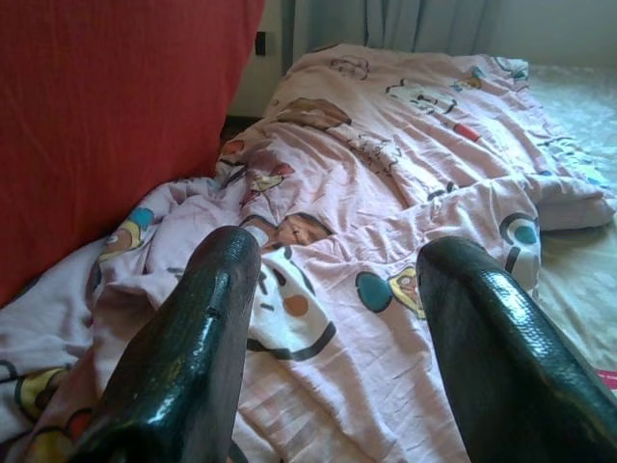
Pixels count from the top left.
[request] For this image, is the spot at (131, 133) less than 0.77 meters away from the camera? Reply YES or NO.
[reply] YES
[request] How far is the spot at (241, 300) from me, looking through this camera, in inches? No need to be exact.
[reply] 3
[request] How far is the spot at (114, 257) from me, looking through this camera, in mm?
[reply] 420
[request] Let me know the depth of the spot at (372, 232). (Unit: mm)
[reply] 534
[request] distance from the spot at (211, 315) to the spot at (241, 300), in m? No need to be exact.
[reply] 0.02
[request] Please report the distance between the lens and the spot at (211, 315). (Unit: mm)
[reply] 65
